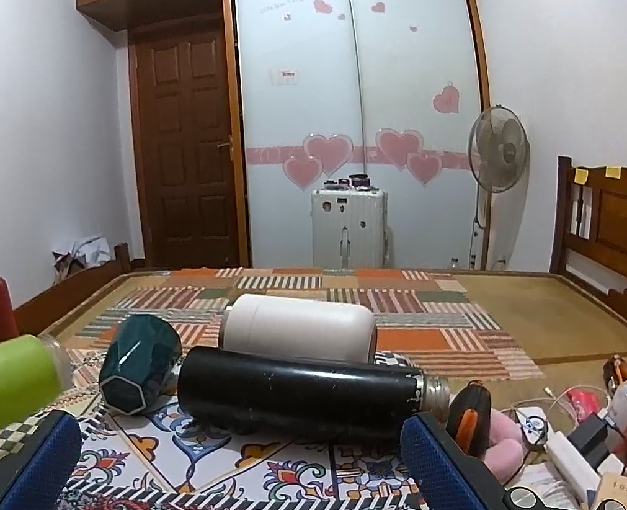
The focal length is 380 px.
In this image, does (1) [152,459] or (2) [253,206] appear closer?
(1) [152,459]

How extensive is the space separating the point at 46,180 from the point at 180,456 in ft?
6.748

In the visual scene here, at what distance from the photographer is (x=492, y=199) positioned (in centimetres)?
204.2

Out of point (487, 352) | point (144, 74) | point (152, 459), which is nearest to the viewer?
point (152, 459)

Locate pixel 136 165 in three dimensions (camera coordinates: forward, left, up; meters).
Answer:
(2.722, 1.346, 0.736)

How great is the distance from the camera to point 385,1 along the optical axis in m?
1.955

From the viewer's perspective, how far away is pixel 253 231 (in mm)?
2283

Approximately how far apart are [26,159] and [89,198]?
0.700 metres

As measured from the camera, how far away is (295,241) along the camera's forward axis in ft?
7.530

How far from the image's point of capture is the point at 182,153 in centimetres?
273.5

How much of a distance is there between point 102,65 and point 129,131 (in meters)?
0.596

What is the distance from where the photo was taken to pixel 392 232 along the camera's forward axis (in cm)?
228.0

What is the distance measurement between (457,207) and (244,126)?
4.424 feet

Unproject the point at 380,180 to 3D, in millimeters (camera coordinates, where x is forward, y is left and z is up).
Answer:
(2217, -401, 438)

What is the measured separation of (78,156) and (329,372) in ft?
7.925

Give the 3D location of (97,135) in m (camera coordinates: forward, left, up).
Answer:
(2.285, 1.446, 0.891)

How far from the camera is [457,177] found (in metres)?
2.204

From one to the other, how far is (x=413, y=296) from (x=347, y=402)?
965 mm

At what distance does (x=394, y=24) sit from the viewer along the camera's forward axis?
1.994m

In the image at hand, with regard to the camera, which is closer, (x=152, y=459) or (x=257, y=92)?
(x=152, y=459)

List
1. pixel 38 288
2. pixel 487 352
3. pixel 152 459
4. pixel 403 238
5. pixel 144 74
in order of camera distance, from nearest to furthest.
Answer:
1. pixel 152 459
2. pixel 487 352
3. pixel 38 288
4. pixel 403 238
5. pixel 144 74

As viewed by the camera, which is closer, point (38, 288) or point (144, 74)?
point (38, 288)

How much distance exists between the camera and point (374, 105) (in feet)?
6.944
